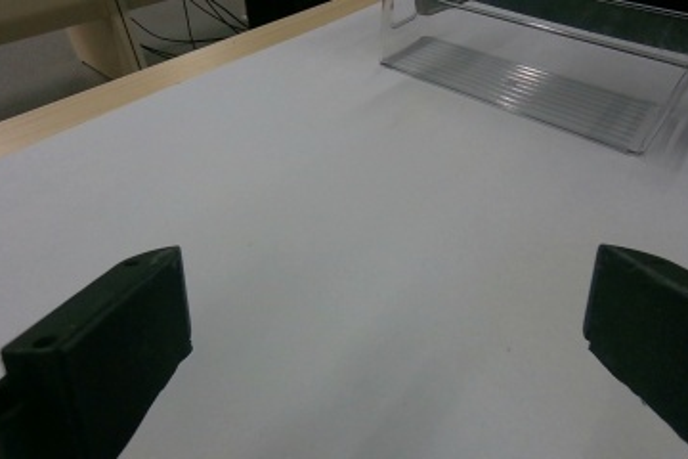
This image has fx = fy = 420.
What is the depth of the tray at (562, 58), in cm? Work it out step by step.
Actual size: about 25.2 cm
Opposite edges: (383, 28), (687, 89)
Size in the image = sqrt((687 - 383)^2 + (89 - 28)^2) = 310 px
Depth = focal length * actual size / size in the image = 420 * 25.2 / 310 = 34.1 cm
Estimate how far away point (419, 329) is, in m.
0.214
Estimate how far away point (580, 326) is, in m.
0.217
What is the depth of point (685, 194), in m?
0.295
